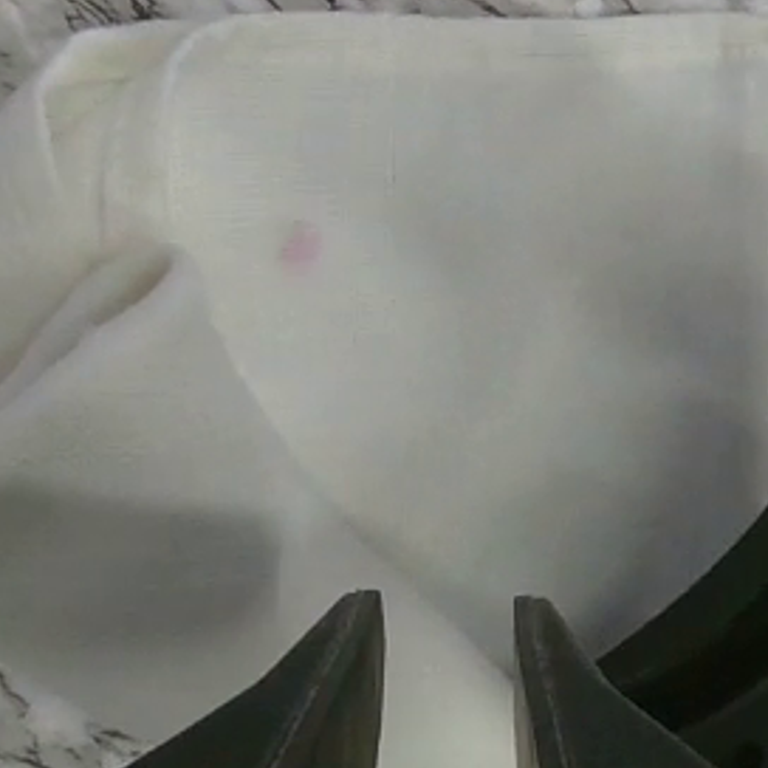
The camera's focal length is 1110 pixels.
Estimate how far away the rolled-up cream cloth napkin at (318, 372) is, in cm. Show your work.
Actual span ≈ 14.5 cm
Endpoints: (109, 721), (527, 24)
Apparent span = sqrt((527 - 109)^2 + (721 - 24)^2) = 813 px
Depth = focal length * actual span / apparent span = 1110 * 14.5 / 813 = 19.8 cm
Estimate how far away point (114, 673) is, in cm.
18.4
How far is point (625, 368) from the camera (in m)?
0.24
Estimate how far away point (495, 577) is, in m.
0.23
